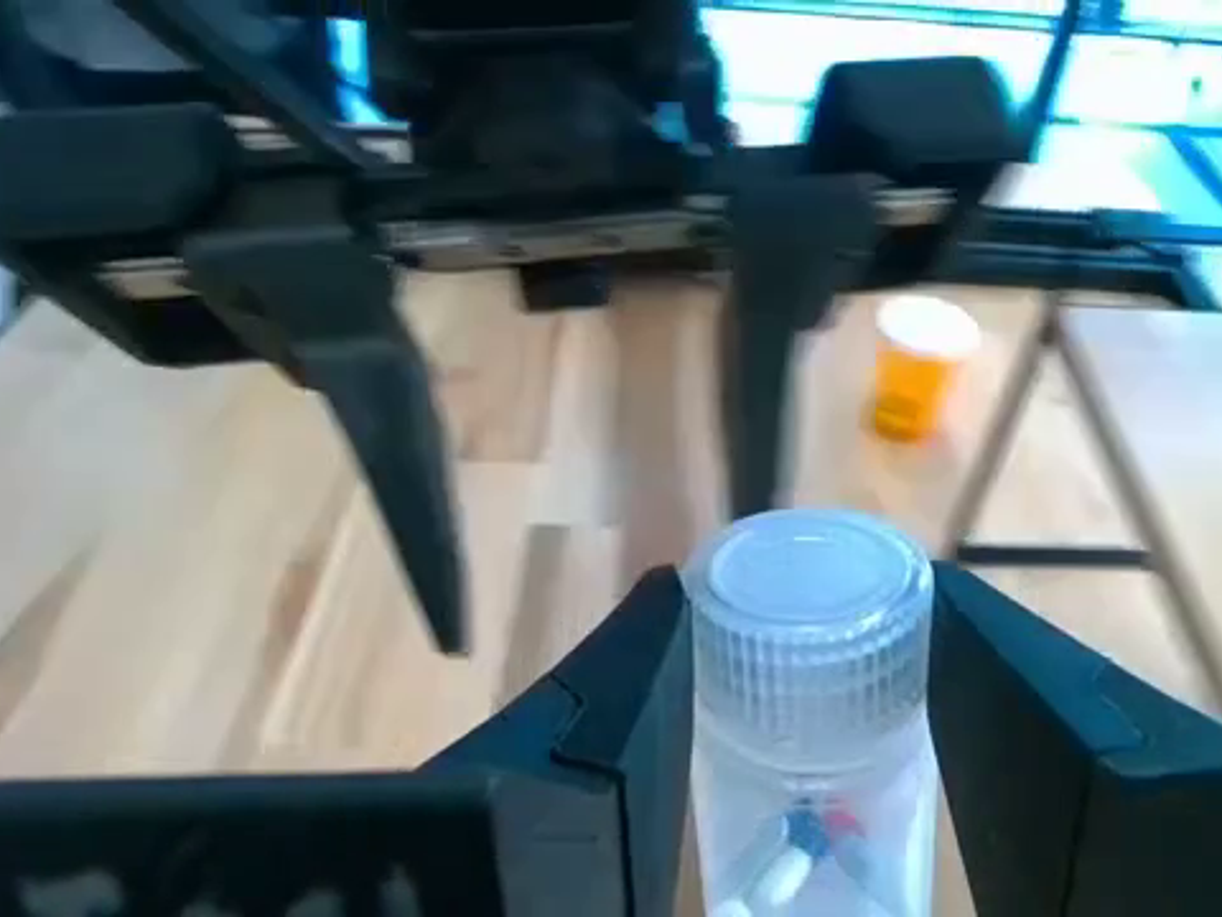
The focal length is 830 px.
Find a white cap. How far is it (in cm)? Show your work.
Location: (810, 582)
Edges: (809, 510), (809, 762)
Apparent size = 762 - 510 = 252 px
True size: about 3.2 cm
Depth = focal length * true size / apparent size = 830 * 3.2 / 252 = 10.5 cm
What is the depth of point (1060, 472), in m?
0.448
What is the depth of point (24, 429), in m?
0.414
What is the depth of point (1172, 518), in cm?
23.2
